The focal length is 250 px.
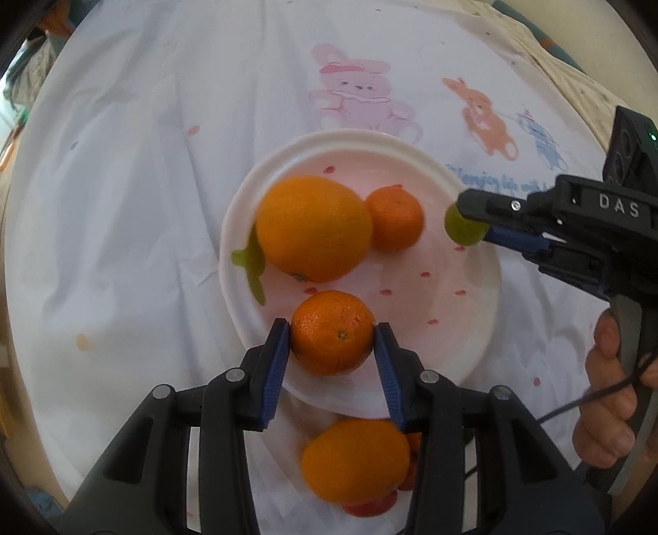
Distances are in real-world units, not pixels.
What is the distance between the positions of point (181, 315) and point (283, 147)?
0.407ft

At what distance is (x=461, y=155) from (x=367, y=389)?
23.0 centimetres

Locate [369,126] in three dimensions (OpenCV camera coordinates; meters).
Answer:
(0.035, -0.126, 0.205)

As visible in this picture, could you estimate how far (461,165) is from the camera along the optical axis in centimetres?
21.2

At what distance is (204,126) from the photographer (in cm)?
16.0

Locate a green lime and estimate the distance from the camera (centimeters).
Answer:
(456, 231), 14.5 centimeters

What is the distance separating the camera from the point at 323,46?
21.9 centimetres

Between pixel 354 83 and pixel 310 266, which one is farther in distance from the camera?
pixel 354 83

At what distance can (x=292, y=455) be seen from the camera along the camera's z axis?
119mm

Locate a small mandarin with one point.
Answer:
(394,224)

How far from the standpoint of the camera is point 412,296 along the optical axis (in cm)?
17.6

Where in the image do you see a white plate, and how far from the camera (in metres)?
(329, 137), 0.171 metres

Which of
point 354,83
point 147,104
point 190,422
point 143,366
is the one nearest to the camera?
point 190,422

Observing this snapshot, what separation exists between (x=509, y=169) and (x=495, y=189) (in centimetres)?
5.5

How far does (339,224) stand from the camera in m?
0.121

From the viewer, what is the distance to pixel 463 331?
16.1 cm

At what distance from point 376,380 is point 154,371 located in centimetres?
13.0

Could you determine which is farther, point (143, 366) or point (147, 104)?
point (147, 104)

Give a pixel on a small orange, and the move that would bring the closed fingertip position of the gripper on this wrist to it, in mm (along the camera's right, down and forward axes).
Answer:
(332,341), offset (1, -1, -24)

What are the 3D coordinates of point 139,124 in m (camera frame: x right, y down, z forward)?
(-0.157, -0.115, 0.140)

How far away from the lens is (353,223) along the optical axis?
126 millimetres
